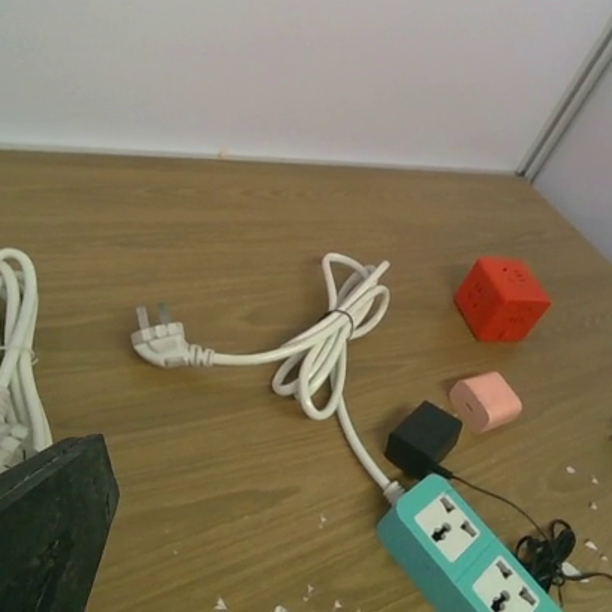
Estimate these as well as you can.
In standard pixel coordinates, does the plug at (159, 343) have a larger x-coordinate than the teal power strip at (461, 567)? no
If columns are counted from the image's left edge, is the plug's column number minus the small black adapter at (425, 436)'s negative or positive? negative
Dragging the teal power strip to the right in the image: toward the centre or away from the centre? away from the centre
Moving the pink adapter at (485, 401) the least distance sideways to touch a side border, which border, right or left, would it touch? right
